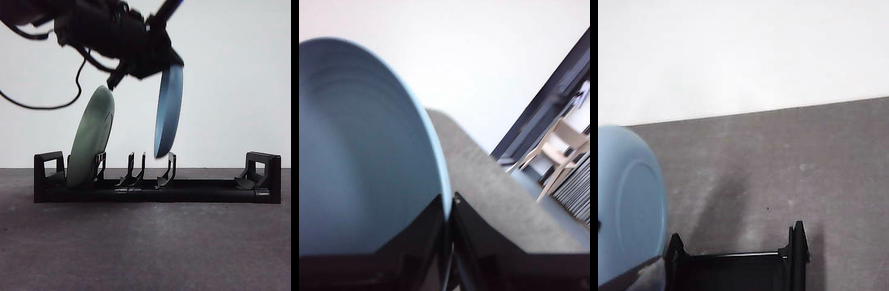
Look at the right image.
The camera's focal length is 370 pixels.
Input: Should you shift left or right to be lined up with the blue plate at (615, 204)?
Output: Left, I think.
